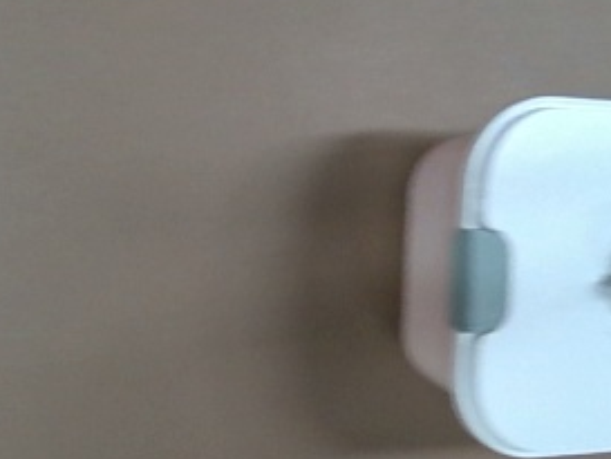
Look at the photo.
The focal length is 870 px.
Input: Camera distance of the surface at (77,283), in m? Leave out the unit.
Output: 0.615
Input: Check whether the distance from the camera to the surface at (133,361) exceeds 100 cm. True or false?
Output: False.
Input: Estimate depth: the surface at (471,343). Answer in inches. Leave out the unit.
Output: 21.6
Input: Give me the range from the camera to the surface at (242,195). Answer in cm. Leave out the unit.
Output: 64.9
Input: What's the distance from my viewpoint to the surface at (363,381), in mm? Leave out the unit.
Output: 690
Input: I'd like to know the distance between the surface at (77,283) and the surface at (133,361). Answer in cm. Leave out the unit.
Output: 7.0
